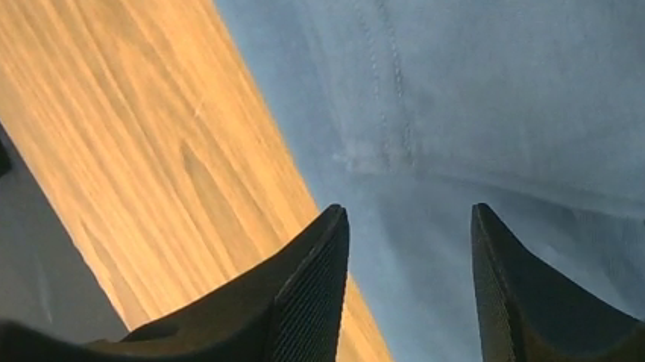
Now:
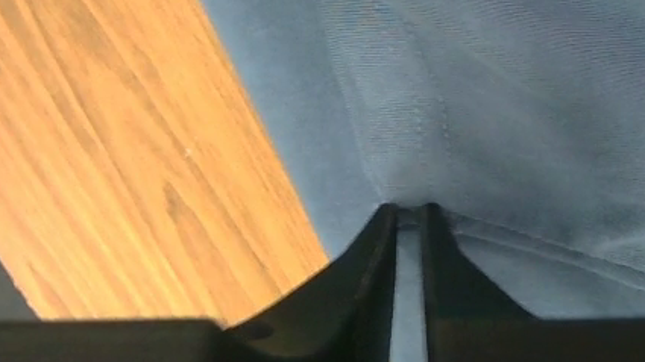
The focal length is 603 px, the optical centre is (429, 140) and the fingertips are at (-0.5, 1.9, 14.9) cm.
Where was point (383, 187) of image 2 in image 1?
[347, 134]
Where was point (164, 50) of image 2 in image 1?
[172, 23]
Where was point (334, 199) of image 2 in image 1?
[311, 143]
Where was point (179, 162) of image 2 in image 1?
[191, 122]
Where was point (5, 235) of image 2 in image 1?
[64, 198]
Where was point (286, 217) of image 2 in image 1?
[275, 165]
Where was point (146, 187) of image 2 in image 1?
[167, 146]
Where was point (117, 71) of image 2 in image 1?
[139, 46]
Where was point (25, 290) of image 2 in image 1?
[81, 247]
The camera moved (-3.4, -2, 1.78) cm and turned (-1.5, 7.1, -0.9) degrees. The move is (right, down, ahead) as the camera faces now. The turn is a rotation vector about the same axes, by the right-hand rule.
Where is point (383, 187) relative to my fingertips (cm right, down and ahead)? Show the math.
Match in image 1: (347, 134)
Lens distortion: small
Corrected for the turn = (347, 134) rotated by (1.5, -7.1, 0.9) degrees = (269, 116)
Parallax in x = 269 − 383 = -114 px
Pixels from centre = 269 − 429 = -160 px
Depth = (focal length × move right − pixels from centre × move ahead) / parallax = (603 × (-3.4) − (-160) × 1.78) / (-114) = (-2050.2 − (-284.8)) / (-114) = -1765.4 / (-114) = 15.5 cm
Right of the camera = (x − centre x) × depth / focal length = (383 − 429) × 15.5 / 603 = -1.2 cm
Down from the camera = (y − centre y) × depth / focal length = (187 − 140) × 15.5 / 603 = 1.2 cm
Offset = (right, down, depth) − fingertips = (-1.2, 1.2, 15.5) − (-0.5, 1.9, 14.9) = (-0.7, -0.7, 0.6) cm
Between the fingers? maybe
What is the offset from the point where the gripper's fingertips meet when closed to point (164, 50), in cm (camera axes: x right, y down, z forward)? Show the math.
Match in image 1: (172, 23)
Lens distortion: small
Corrected for the turn = (172, 23) rotated by (1.5, -7.1, 0.9) degrees = (79, -7)
Parallax in x = 79 − 164 = -85 px
Pixels from centre = 79 − 429 = -350 px
Depth = (focal length × move right − pixels from centre × move ahead) / parallax = (603 × (-3.4) − (-350) × 1.78) / (-85) = (-2050.2 − (-623)) / (-85) = -1427.2 / (-85) = 16.8 cm
Right of the camera = (x − centre x) × depth / focal length = (164 − 429) × 16.8 / 603 = -7.4 cm
Down from the camera = (y − centre y) × depth / focal length = (50 − 140) × 16.8 / 603 = -2.5 cm
Offset = (right, down, depth) − fingertips = (-7.4, -2.5, 16.8) − (-0.5, 1.9, 14.9) = (-6.9, -4.4, 1.9) cm
Between the fingers? no
